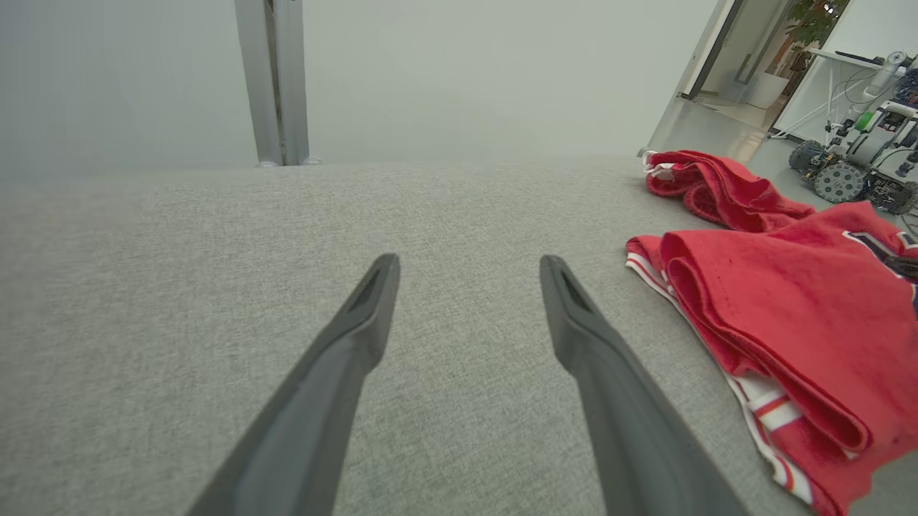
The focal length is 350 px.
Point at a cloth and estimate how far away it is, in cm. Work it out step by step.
Location: (731, 198)
Opposite edges: (711, 221), (740, 164)
Size in the image = √((740 − 711)² + (221 − 164)²) = 64 px
Real size ≈ 5.9 cm
Depth = focal length × real size ÷ size in the image = 350 × 5.9 ÷ 64 = 32.3 cm
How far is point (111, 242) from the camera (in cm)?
18.0
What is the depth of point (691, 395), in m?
0.17
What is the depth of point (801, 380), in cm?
15.9
